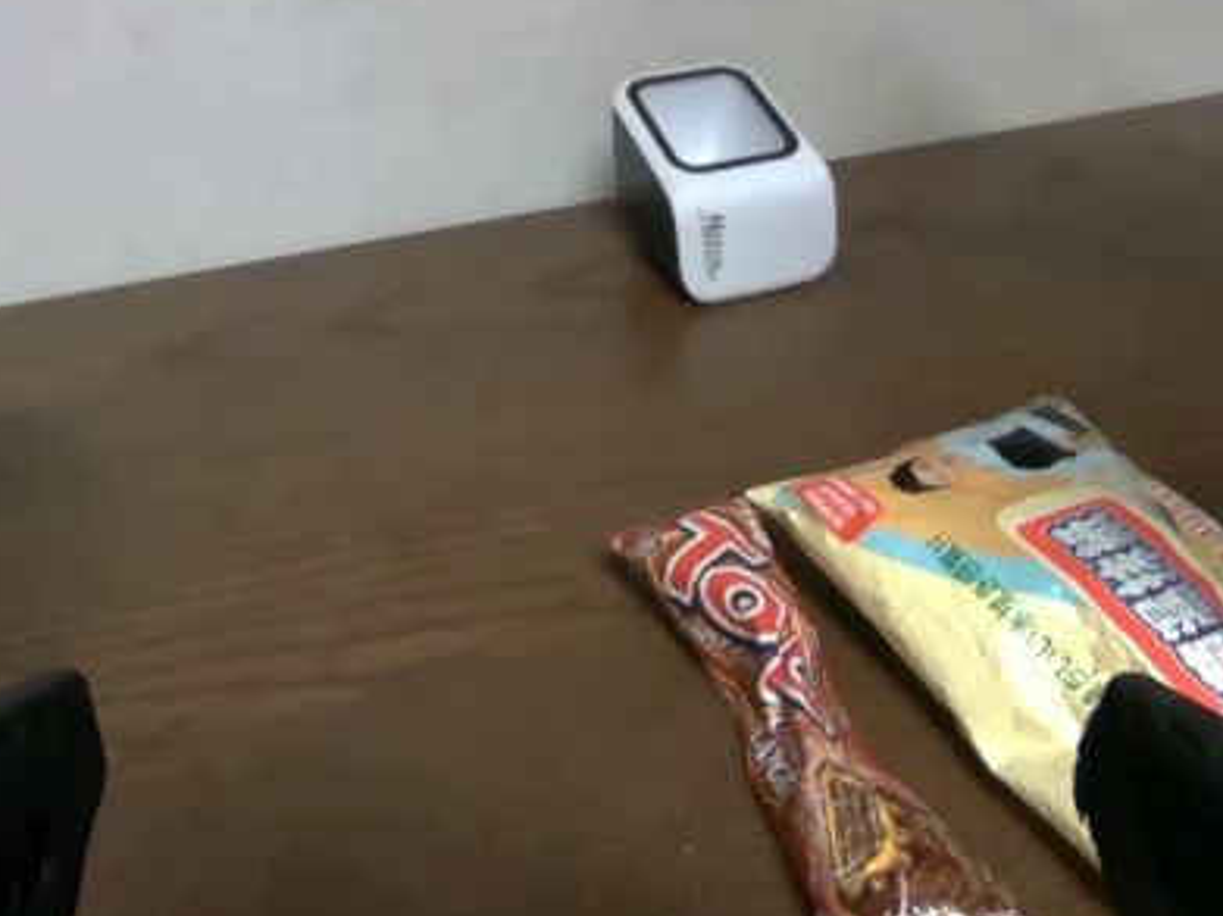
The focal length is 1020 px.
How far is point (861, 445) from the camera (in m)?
0.410
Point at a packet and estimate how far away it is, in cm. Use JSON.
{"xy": [1046, 576], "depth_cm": 28.2}
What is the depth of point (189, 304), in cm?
55.5
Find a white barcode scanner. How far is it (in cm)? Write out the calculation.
Pixel: (724, 179)
Edge pixels: (623, 200), (820, 160)
Span in the image = √((820 - 623)² + (200 - 160)²) = 201 px
Actual span ≈ 10.6 cm
Depth = focal length × actual span / span in the image = 1020 × 10.6 / 201 = 53.8 cm
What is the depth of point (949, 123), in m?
0.694
